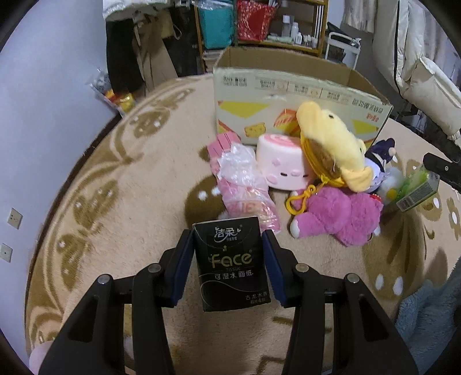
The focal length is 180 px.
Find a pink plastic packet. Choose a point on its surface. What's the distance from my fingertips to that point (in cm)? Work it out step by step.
Where the fingertips would meet: at (227, 234), depth ≈ 13.1 cm
Pink plastic packet: at (244, 187), depth ≈ 18.8 cm
Forward = object depth - fingertip depth = 18.8 - 13.1 = 5.7 cm
Right of the fingertips ≈ 1.8 cm
Down from the fingertips ≈ -3.6 cm
Straight-line distance = √(forward² + right² + down²) = √(5.7² + 1.8² + (-3.6)²) = 7.0 cm
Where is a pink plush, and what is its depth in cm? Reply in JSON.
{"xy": [340, 216], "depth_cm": 15.8}
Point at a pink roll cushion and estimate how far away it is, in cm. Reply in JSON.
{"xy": [281, 162], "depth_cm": 18.1}
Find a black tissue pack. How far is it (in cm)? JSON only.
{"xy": [231, 264], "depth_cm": 10.6}
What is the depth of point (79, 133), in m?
0.756
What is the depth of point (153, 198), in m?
0.216
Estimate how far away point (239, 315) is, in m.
0.143
